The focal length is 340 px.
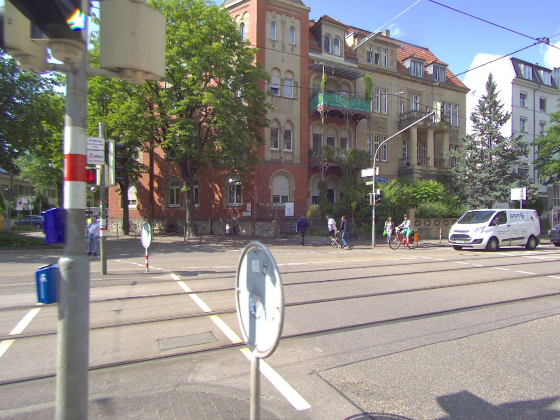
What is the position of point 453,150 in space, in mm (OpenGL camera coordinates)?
(14772, 4857, -29530)

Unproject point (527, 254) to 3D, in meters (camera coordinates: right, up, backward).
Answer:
(9.25, -1.59, -12.93)

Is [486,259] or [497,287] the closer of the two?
[497,287]

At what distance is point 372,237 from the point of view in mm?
18988

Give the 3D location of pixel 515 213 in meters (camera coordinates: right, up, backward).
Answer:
(11.42, -0.18, -16.81)

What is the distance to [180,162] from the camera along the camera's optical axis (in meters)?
23.8

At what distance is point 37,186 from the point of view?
5875 cm

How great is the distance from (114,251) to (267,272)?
9576mm

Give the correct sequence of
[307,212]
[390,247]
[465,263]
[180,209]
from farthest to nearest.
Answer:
[180,209] > [307,212] > [390,247] > [465,263]

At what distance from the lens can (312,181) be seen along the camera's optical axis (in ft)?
89.8

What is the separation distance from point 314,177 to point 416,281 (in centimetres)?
2019

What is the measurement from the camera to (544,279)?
25.8 feet

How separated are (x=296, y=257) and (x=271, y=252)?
2.48m

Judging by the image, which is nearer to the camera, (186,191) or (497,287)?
(497,287)

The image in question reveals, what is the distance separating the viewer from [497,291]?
674 cm

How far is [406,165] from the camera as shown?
97.4 ft

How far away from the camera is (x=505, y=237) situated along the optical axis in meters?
16.3

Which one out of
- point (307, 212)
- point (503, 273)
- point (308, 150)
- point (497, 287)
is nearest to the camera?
point (497, 287)

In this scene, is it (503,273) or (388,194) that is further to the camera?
(388,194)

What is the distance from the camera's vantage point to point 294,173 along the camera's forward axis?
85.9ft

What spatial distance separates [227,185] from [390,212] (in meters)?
12.1

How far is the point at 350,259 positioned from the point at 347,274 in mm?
2776

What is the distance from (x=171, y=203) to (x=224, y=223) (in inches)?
244
